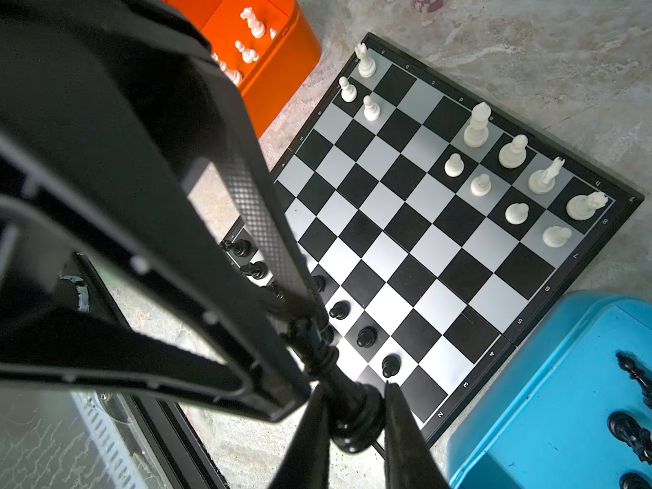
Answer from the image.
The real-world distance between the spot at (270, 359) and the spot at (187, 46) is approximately 77 millimeters.
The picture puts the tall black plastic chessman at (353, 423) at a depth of 80 millimeters.
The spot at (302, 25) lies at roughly 280 millimeters from the camera.
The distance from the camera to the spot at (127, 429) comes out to 368 millimeters.
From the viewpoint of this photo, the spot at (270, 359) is 63 millimeters away.
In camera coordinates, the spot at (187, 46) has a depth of 75 millimeters.
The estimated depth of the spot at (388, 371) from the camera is 232 millimeters.
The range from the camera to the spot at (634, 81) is 197 millimeters.
